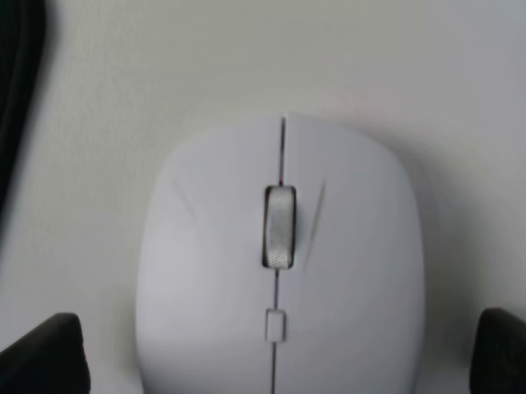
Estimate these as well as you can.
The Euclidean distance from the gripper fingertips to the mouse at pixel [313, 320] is 0.8 inches.
